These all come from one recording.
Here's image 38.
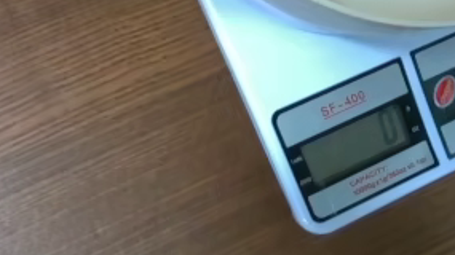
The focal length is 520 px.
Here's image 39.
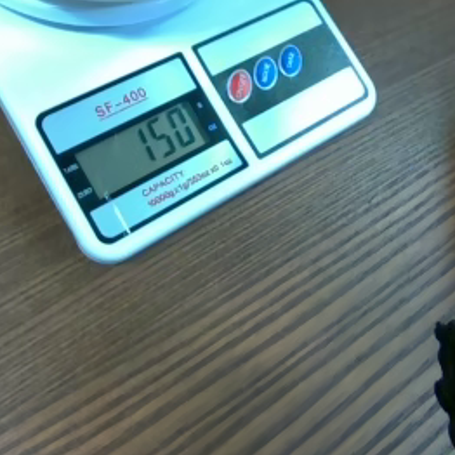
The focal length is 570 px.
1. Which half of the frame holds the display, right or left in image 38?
right
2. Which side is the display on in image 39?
left
